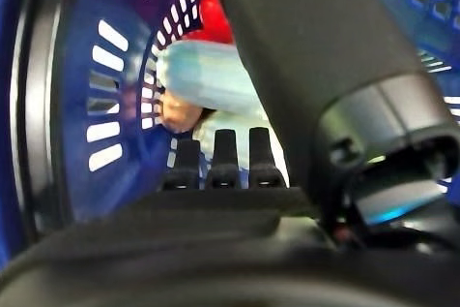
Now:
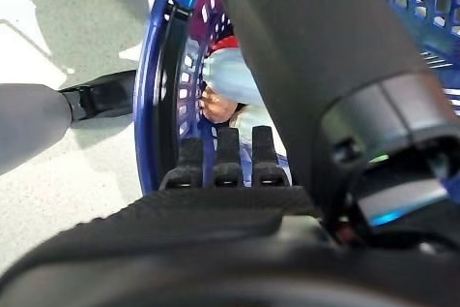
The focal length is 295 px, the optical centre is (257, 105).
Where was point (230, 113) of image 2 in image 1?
[193, 121]
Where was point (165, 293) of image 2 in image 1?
on the gripper
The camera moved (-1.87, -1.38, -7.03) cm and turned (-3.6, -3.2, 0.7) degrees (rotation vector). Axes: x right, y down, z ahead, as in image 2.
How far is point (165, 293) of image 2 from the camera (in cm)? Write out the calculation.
In image 1: it moves with the camera, so can't triangulate
Estimated depth ≈ 4.7 cm
